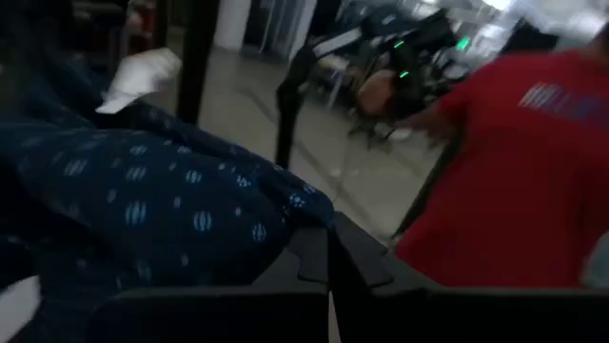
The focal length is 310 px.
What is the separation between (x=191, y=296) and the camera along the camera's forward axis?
1.38 inches

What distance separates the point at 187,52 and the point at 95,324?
0.551 meters

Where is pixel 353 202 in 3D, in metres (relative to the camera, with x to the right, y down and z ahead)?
(0.427, 0.256, 2.843)

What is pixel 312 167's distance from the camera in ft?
10.477

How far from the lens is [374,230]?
2.577 m

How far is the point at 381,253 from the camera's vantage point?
73 mm

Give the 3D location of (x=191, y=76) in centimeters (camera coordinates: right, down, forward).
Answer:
(-19.7, -16.7, 52.5)

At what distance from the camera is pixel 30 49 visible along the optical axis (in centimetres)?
28.3

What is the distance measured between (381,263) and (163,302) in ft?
0.155

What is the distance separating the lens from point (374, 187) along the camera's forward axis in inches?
126.68

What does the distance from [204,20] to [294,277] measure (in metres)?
0.528

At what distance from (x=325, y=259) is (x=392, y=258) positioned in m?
0.015

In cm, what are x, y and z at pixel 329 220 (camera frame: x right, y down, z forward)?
(0.7, 1.4, 9.7)

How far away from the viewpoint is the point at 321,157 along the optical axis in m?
3.449

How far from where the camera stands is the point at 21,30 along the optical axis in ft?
0.924

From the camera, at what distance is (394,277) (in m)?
0.062

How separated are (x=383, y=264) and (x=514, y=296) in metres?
0.034
